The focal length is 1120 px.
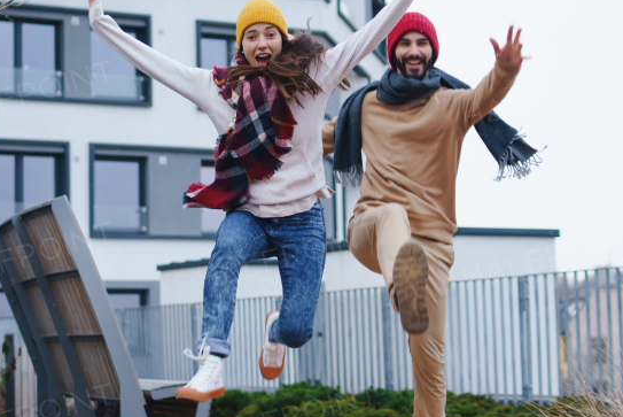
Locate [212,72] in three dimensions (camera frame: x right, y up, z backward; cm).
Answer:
(-45, 62, -508)

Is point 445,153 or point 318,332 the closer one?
point 445,153

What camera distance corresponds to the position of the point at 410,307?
14.2 feet

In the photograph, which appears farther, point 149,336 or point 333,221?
point 333,221

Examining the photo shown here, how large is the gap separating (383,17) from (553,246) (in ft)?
48.3

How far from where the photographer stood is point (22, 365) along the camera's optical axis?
1143 cm

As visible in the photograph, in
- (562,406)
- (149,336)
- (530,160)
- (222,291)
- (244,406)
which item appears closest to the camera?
(222,291)

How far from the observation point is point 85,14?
25959mm

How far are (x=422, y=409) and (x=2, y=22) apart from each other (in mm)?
22090

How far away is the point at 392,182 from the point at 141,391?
10.2 ft

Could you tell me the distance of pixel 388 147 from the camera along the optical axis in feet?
17.4

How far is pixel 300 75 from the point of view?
4.76 m

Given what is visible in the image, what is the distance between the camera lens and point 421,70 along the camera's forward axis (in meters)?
5.37

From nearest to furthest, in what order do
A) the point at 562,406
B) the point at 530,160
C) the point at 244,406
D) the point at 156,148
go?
the point at 530,160, the point at 562,406, the point at 244,406, the point at 156,148

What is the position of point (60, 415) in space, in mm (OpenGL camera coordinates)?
(-2035, -1676, -8944)

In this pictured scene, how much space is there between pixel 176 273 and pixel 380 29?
19.8 meters

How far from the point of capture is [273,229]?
4.87 m

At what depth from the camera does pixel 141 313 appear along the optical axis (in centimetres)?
1915

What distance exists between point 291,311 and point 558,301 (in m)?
7.69

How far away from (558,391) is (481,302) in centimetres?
131

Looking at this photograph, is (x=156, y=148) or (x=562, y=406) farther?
(x=156, y=148)

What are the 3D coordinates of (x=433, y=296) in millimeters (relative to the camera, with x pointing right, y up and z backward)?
(545, -401, -5185)

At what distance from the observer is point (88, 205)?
26.3m
